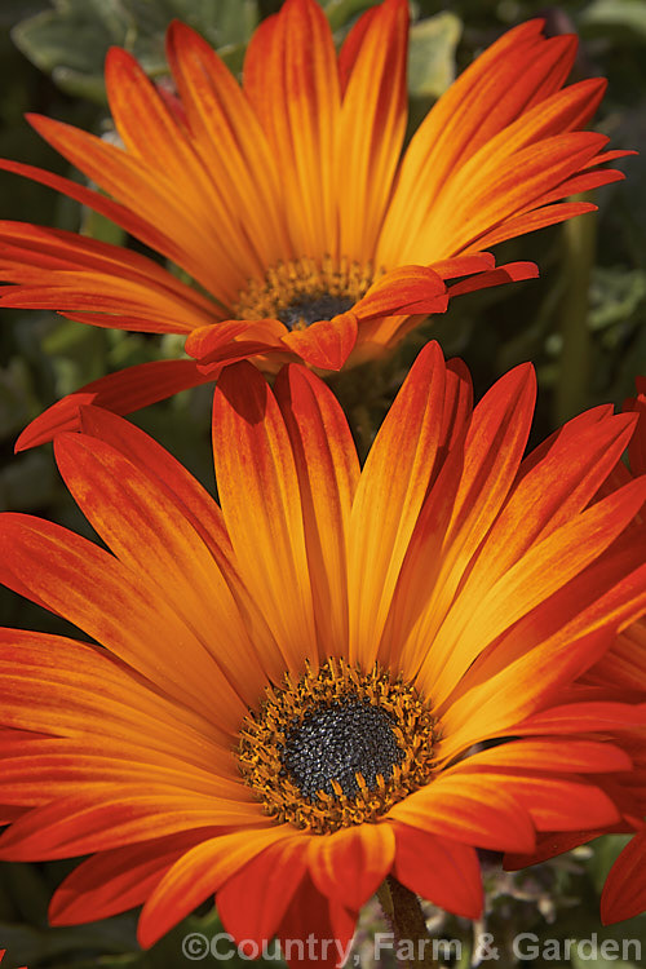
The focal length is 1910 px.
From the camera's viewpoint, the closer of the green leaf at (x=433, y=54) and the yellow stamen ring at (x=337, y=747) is the yellow stamen ring.
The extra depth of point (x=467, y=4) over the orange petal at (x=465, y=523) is 13.3 cm.
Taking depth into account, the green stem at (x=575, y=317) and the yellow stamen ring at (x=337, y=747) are 9.0 cm apart.
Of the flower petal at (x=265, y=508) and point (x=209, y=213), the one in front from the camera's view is the flower petal at (x=265, y=508).
